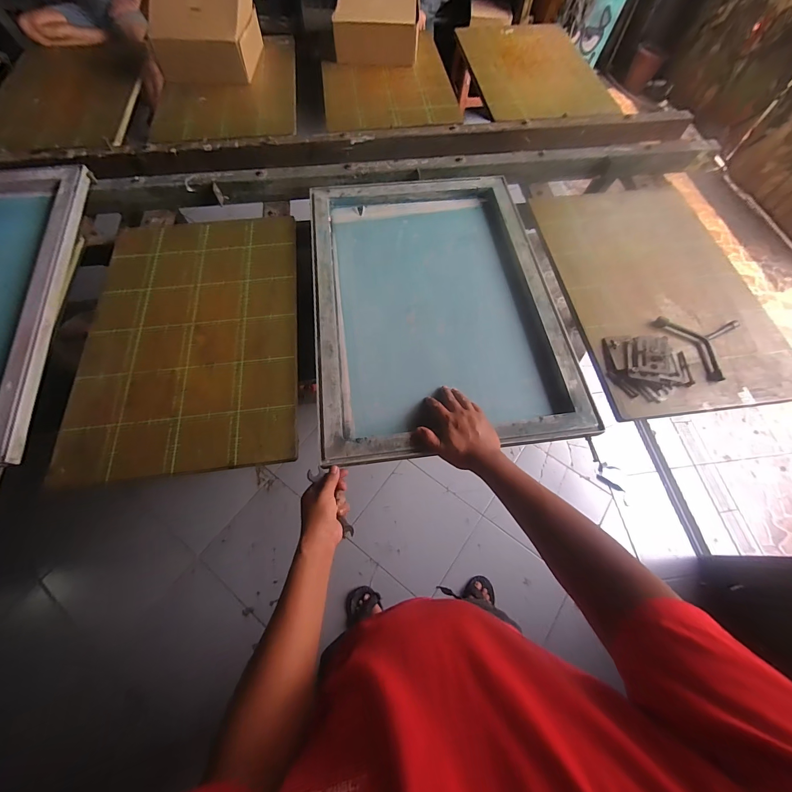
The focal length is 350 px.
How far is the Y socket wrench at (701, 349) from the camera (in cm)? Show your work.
Edge pixels: (649, 323), (739, 323)
Real size across the view ≈ 17.4 cm
Size in pixels = 739 − 649 = 90 px
Distance = focal length × real size ÷ size in pixels = 350 × 17.4 ÷ 90 = 67.7 cm
